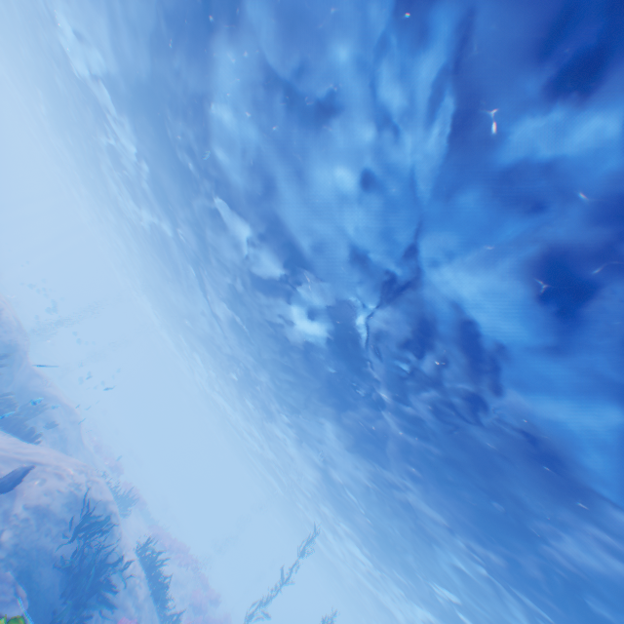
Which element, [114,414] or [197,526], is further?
[197,526]

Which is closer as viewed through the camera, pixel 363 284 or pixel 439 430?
pixel 363 284

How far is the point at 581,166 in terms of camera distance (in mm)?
4988

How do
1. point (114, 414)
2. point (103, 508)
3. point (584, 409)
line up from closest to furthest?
point (584, 409) → point (103, 508) → point (114, 414)

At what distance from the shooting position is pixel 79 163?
116ft

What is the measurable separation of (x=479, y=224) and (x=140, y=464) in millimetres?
56374

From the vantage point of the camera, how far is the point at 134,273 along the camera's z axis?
44656 millimetres

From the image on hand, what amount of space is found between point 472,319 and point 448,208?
281 cm

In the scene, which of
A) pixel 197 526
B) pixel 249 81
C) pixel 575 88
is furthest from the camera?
pixel 197 526

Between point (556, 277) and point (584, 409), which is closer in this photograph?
point (556, 277)

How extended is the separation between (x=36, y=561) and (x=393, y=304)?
11655 millimetres

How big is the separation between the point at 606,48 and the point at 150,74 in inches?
637

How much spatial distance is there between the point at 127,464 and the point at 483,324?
4550 cm

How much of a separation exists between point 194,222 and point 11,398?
1172cm

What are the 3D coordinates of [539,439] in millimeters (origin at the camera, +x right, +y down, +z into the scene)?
(5843, 3266, 8008)

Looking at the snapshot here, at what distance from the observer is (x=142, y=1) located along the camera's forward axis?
38.0 feet

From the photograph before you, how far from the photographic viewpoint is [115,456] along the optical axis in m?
33.1

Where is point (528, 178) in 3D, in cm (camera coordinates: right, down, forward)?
(387, -238, 557)

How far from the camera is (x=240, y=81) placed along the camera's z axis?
9797 millimetres

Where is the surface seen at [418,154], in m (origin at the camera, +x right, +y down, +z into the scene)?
(2.33, -3.43, 6.80)

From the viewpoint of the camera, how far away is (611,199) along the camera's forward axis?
4914 mm

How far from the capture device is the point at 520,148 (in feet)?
17.9

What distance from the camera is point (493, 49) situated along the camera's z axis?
5.09 meters
